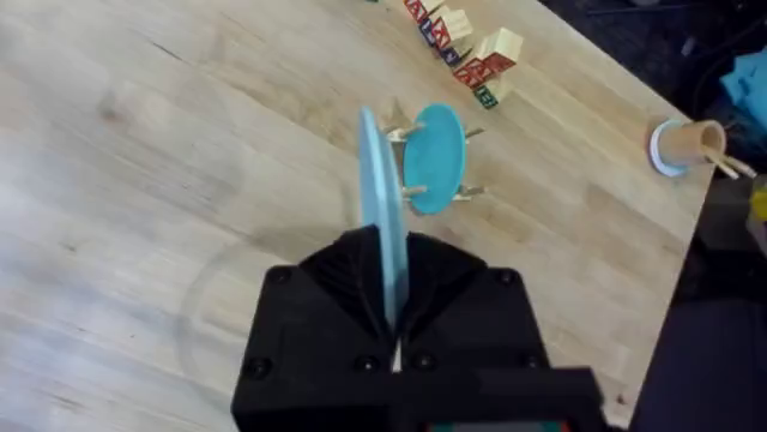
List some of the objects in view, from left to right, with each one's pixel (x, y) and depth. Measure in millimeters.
1. wooden stick: [399, 136]; 497 mm
2. wooden alphabet block: [452, 27]; 478 mm
3. wooden alphabet block: [456, 53]; 516 mm
4. wooden stick: [465, 193]; 514 mm
5. wooden alphabet block: [493, 91]; 526 mm
6. wooden alphabet block: [500, 51]; 462 mm
7. wooden cup: [686, 144]; 593 mm
8. wooden stick: [714, 157]; 579 mm

